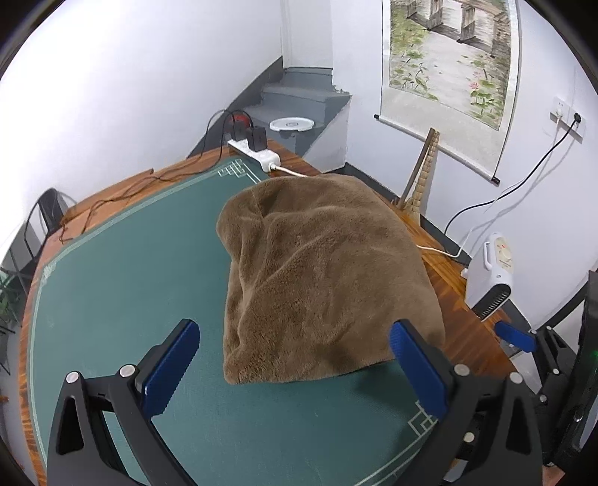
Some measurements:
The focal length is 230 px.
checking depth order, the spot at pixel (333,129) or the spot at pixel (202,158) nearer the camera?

the spot at pixel (202,158)

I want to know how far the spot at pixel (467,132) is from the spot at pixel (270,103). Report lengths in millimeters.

about 1611 mm

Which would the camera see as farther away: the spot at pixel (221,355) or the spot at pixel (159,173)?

the spot at pixel (159,173)

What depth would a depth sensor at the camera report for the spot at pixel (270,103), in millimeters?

about 1699 mm

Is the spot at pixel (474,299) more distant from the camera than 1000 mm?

no

